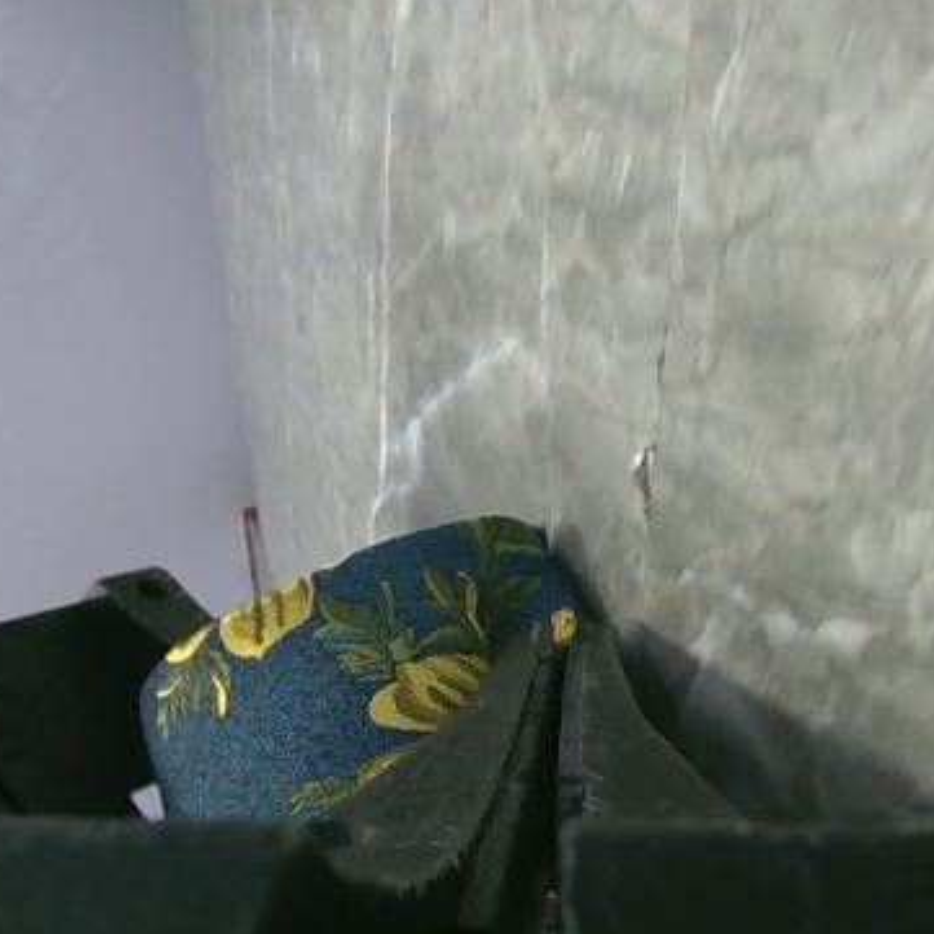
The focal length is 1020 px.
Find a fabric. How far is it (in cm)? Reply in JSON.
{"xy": [309, 689], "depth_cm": 15.0}
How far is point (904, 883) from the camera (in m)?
0.032
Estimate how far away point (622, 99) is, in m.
0.121
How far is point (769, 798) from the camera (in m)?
0.120
